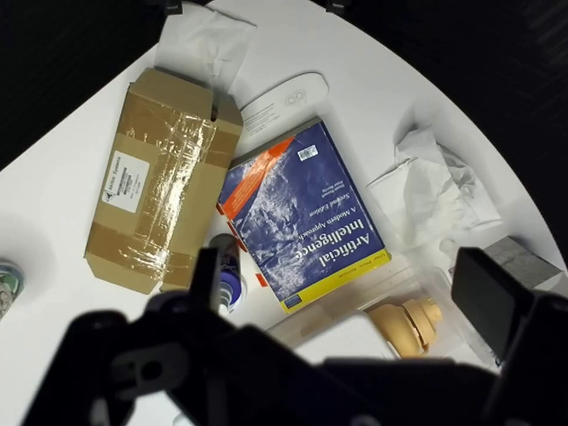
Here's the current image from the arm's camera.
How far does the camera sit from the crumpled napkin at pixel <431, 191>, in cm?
63.4 centimetres
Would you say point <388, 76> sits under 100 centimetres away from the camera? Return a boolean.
true
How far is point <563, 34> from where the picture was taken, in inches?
54.2 inches
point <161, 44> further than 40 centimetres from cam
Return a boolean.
true
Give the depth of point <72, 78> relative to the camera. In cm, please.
122.7 centimetres
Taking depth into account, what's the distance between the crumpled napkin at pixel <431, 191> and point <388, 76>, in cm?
17.5 centimetres
